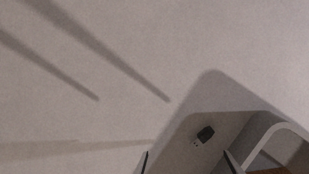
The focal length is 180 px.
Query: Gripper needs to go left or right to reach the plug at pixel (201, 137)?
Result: Pretty sure it's right.
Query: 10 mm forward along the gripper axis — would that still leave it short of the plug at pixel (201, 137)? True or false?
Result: True
